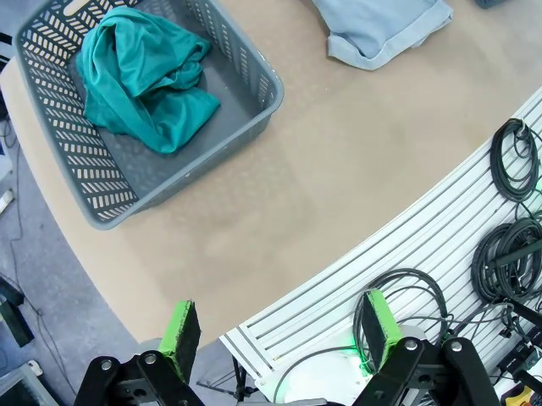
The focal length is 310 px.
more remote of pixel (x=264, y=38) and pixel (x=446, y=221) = pixel (x=446, y=221)
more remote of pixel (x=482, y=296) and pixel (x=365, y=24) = pixel (x=482, y=296)
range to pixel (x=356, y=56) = 35.8 cm
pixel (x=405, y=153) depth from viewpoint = 38.6 cm
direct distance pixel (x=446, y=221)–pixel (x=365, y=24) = 40.5 cm
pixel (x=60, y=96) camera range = 31.2 cm
